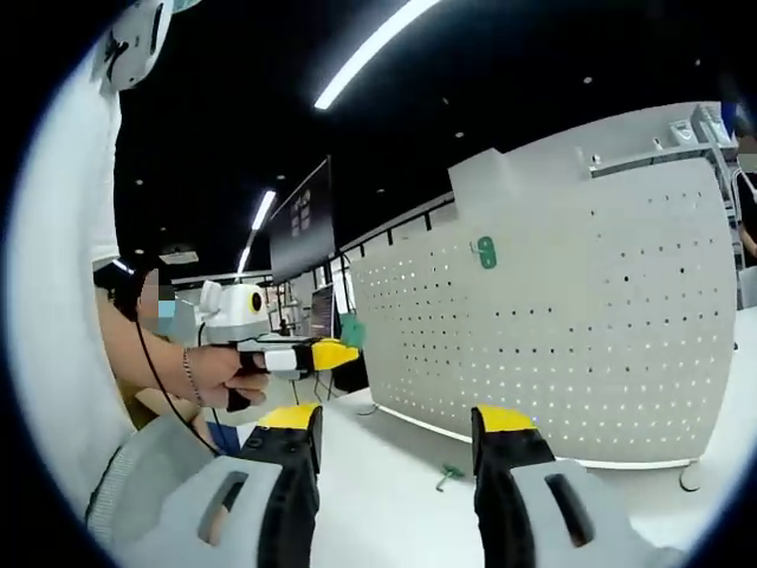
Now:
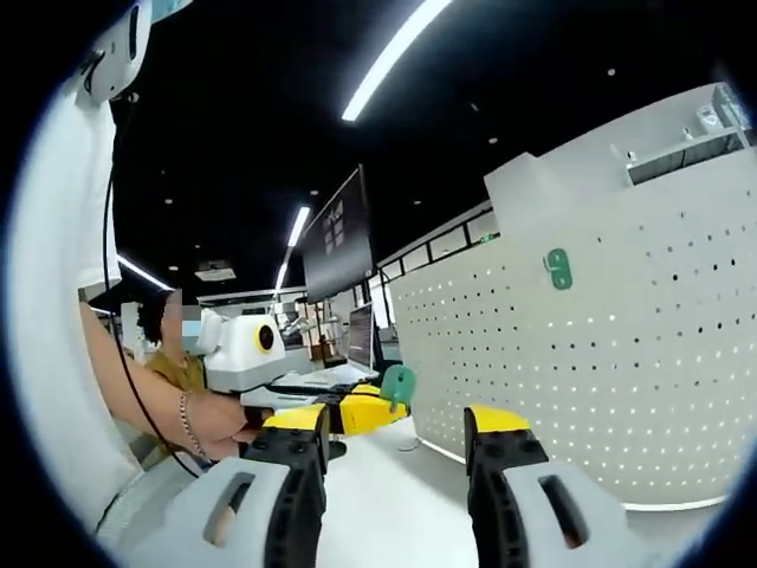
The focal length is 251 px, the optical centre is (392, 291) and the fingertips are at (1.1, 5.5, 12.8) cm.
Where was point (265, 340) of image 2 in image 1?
[256, 303]
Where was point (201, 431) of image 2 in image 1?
[201, 377]
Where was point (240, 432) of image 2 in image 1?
[233, 378]
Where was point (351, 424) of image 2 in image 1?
[320, 360]
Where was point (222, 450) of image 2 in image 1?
[217, 397]
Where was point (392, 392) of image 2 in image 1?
[348, 338]
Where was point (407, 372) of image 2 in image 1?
[359, 325]
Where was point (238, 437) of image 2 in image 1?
[230, 383]
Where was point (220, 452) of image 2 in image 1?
[215, 399]
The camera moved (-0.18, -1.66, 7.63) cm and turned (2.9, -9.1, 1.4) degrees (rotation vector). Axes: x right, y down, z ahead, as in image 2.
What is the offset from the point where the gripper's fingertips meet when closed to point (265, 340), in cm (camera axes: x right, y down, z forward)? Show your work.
Same point in image 1: (256, 303)
Lens distortion: too large to triangulate
Depth ≈ 20.0 cm
Right of the camera ≈ -11.3 cm
Down from the camera ≈ 4.4 cm
Offset = (right, down, depth) - fingertips = (-11.3, 4.4, 20.0) - (1.1, 5.5, 12.8) = (-12.4, -1.1, 7.2) cm
Between the fingers? no
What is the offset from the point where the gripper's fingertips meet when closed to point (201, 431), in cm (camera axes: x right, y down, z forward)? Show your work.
Same point in image 1: (201, 377)
Lens distortion: too large to triangulate
Depth ≈ 14.5 cm
Right of the camera ≈ -16.8 cm
Down from the camera ≈ 12.3 cm
Offset = (right, down, depth) - fingertips = (-16.8, 12.3, 14.5) - (1.1, 5.5, 12.8) = (-17.9, 6.8, 1.7) cm
Between the fingers? no
